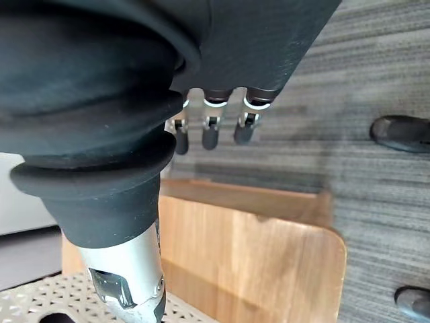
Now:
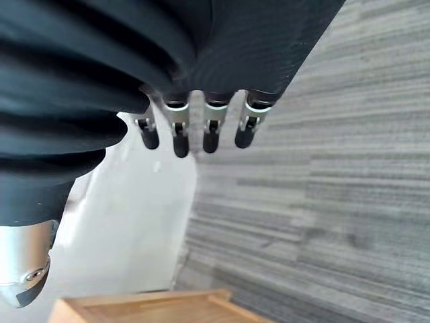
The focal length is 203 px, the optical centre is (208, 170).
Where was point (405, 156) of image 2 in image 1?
[360, 15]
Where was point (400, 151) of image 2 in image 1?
[357, 10]
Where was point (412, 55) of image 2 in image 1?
out of view
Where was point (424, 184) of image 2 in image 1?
[374, 41]
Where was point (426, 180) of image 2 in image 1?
[376, 37]
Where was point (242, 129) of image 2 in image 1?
on the gripper
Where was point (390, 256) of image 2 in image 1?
[336, 115]
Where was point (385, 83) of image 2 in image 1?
out of view
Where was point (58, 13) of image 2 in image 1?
on the gripper
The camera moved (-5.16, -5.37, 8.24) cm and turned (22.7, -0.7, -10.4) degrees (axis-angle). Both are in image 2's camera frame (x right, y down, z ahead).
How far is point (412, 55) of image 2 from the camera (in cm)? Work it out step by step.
In image 1: out of view, so can't triangulate
Estimated depth: about 51.5 cm
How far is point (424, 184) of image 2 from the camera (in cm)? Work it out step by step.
In image 1: (374, 41)
Lens distortion: small
Corrected for the turn = (374, 41) rotated by (-22.7, 0.7, 10.4) degrees = (369, 161)
Shift in x = 369 - 424 = -55 px
Pixels from centre = 369 - 208 = 161 px
Depth = (focal length * move right - pixels from centre * move ahead) / shift = (203 * (-5.16) - 161 * 8.24) / (-55) = (-1047.48 - 1326.64) / (-55) = -2374.12 / (-55) = 43.2 cm
